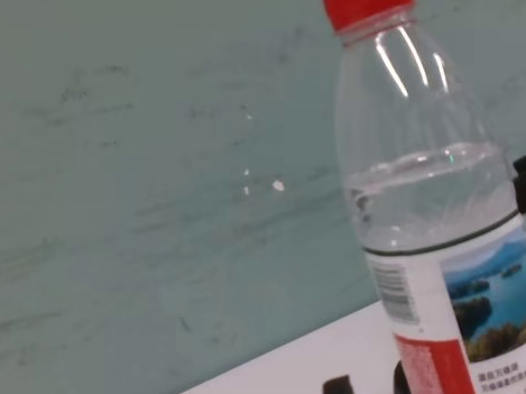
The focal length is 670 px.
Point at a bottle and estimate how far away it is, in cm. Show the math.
Pixel: (425, 173)
Opposite edges: (353, 222), (508, 172)
Apparent span = sqrt((508 - 353)^2 + (222 - 172)^2) = 163 px
Real span: about 6.0 cm
Distance from the camera = focal length * real span / apparent span = 670 * 6.0 / 163 = 24.7 cm
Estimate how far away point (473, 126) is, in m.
0.24
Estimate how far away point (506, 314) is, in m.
0.24
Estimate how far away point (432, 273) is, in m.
0.24
